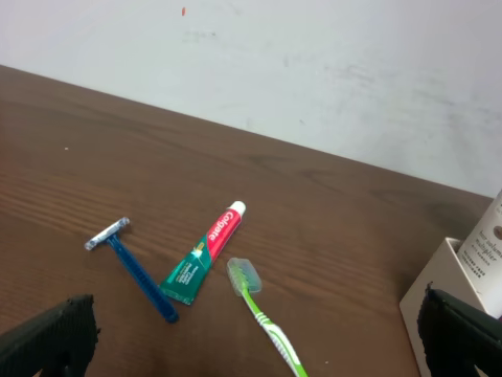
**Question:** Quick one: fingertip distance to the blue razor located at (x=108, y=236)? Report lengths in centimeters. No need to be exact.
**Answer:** 26 centimeters

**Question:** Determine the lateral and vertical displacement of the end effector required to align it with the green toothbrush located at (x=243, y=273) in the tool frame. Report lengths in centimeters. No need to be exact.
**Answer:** left: 1 centimeter, down: 14 centimeters

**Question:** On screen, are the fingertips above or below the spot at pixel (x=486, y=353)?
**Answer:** above

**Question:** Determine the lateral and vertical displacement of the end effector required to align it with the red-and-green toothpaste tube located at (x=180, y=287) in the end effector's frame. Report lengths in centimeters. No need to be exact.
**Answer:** left: 6 centimeters, down: 13 centimeters

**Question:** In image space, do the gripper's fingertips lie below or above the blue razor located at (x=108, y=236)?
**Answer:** below

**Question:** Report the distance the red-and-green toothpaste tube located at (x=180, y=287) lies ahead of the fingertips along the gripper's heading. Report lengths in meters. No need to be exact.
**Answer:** 0.15 meters

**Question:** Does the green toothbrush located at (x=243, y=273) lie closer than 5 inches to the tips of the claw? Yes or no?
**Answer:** no

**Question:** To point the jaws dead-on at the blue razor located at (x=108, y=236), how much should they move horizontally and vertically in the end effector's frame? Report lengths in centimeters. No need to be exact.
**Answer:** left: 14 centimeters, down: 11 centimeters

